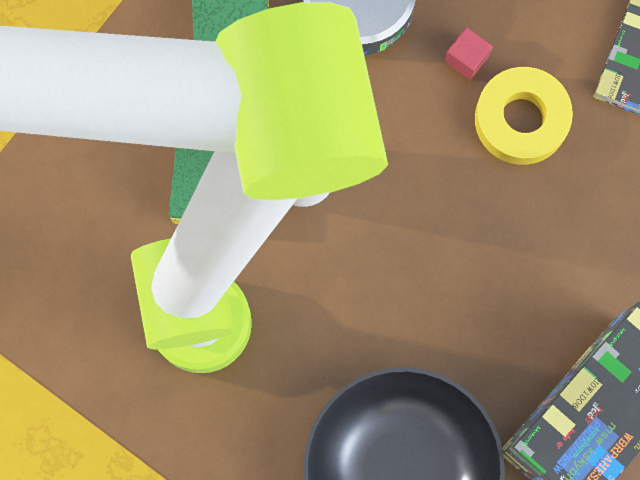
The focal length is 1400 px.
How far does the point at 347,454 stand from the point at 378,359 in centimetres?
7.3

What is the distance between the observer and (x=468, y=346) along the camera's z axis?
1020mm

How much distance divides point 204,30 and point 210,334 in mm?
272

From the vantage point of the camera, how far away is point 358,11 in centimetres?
103.3

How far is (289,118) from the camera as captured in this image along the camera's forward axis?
50.4 cm

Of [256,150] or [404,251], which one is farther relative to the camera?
[404,251]

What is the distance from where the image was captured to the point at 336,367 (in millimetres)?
1017

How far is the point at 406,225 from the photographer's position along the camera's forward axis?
1.037m

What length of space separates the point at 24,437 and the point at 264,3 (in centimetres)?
83.7

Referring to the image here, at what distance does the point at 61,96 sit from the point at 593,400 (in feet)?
1.682

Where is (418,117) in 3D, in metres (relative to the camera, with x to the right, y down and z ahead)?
(0.074, -0.092, 1.053)

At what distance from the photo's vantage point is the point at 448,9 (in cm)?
107.0

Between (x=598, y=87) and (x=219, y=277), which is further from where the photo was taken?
(x=598, y=87)

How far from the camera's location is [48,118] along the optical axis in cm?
54.3

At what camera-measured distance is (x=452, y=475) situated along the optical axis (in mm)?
997

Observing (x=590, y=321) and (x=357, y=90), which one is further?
(x=590, y=321)

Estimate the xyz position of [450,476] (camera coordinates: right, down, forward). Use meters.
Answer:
(0.093, 0.169, 0.997)

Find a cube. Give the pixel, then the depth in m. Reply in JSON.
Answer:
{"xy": [468, 53], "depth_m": 1.037}
